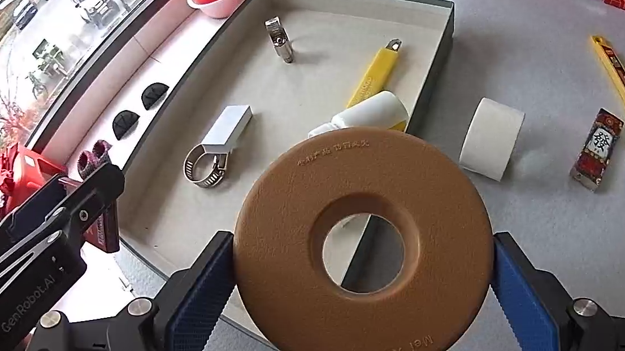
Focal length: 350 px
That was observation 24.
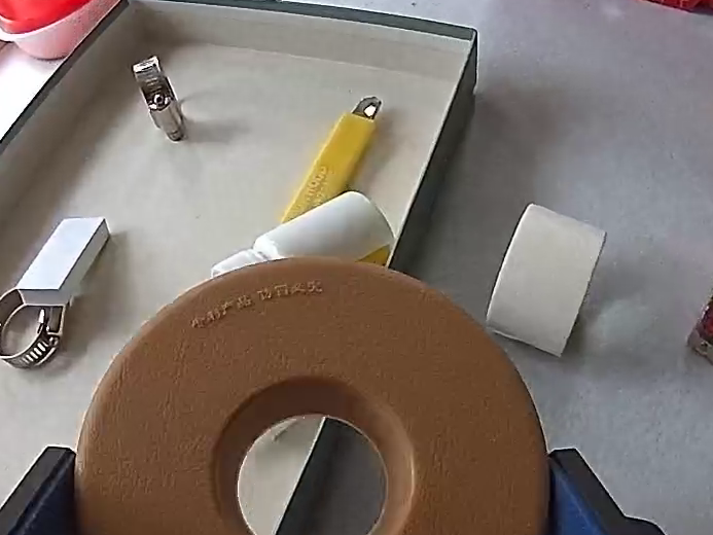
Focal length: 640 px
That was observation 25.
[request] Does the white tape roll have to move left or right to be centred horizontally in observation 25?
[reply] left
